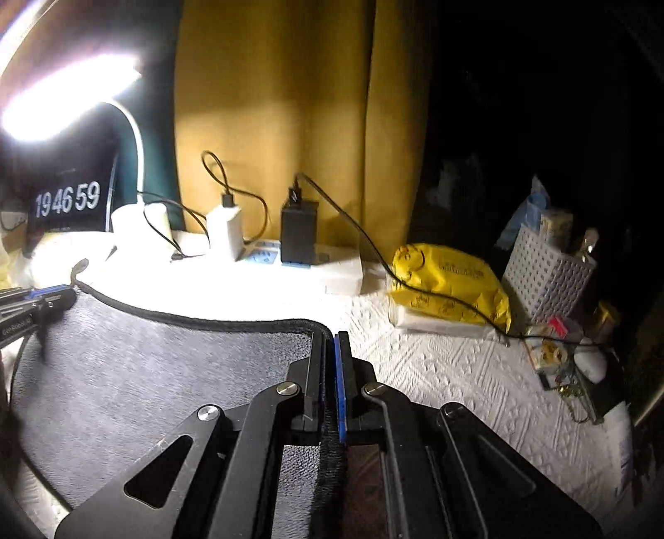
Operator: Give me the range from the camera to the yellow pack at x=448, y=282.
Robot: Approx. 22.2 centimeters
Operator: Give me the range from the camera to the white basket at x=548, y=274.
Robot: Approx. 20.9 centimeters
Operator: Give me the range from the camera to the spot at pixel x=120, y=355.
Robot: Approx. 13.9 centimeters
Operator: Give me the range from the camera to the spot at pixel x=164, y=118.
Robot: Approx. 26.3 centimeters
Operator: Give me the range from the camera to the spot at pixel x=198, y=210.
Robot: Approx. 33.9 centimeters
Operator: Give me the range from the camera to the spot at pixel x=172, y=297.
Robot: Approx. 25.0 centimeters
